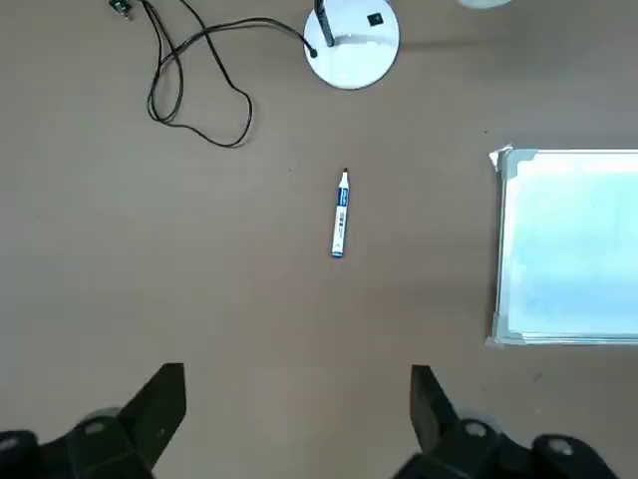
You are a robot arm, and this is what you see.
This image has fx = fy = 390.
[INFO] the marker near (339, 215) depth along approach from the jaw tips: 44.2 centimetres.
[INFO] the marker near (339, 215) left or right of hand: Right.
